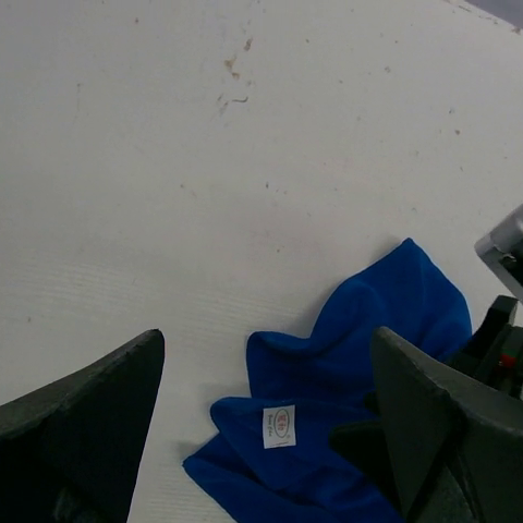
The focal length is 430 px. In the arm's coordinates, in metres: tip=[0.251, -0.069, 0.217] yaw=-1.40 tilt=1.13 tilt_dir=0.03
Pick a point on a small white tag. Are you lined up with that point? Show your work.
Small white tag: pixel (278, 420)
Going straight down, the gripper lands at: (201, 360)
Offset right in the picture ≈ 0.057 m
Offset up in the picture ≈ -0.044 m
Picture right, in the arm's axes = (cos(yaw), sin(yaw)) = (cos(-1.40), sin(-1.40)) = (0.170, -0.985)
Picture up, in the arm's axes = (-sin(yaw), cos(yaw)) = (0.985, 0.170)
Move = offset right × picture right + offset up × picture up = 0.057 × (0.170, -0.985) + (-0.044) × (0.985, 0.170) = (-0.034, -0.064) m
Target = tip + move = (0.251, -0.069) + (-0.034, -0.064) = (0.217, -0.133) m
Distance to move = √((-0.034)² + (-0.064)²) = 0.072 m
Lined up (within 0.02 m)? 0.072 ≥ 0.02, so no
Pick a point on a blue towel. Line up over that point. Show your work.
Blue towel: pixel (300, 484)
Going straight down, the gripper lands at: (201, 360)
Offset right in the picture ≈ 0.080 m
Offset up in the picture ≈ -0.094 m
Picture right, in the arm's axes = (cos(yaw), sin(yaw)) = (cos(-1.40), sin(-1.40)) = (0.170, -0.985)
Picture up, in the arm's axes = (-sin(yaw), cos(yaw)) = (0.985, 0.170)
Move = offset right × picture right + offset up × picture up = 0.080 × (0.170, -0.985) + (-0.094) × (0.985, 0.170) = (-0.079, -0.095) m
Target = tip + move = (0.251, -0.069) + (-0.079, -0.095) = (0.172, -0.164) m
Distance to move = √((-0.079)² + (-0.095)²) = 0.124 m
Lined up to begin with (within 0.02 m)? 0.124 ≥ 0.02, so no
